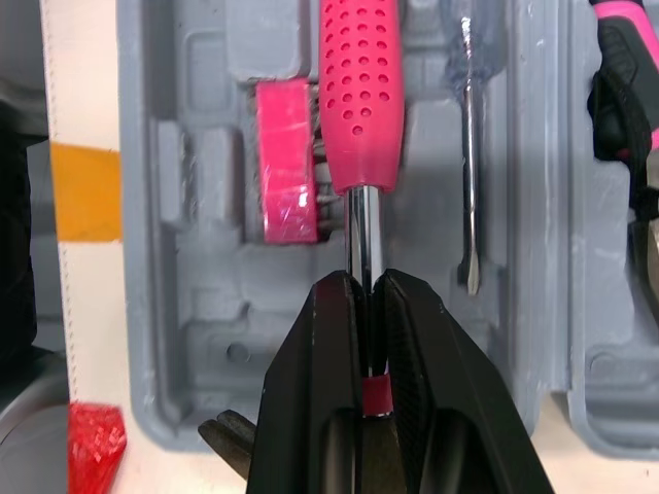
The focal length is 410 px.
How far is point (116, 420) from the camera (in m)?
0.15
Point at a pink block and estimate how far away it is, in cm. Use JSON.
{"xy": [286, 160], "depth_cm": 11.9}
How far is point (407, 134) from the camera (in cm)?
12.0
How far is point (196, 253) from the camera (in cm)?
13.4
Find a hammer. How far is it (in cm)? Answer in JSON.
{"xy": [360, 92], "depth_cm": 9.9}
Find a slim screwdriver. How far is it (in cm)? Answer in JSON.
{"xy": [471, 154], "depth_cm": 12.0}
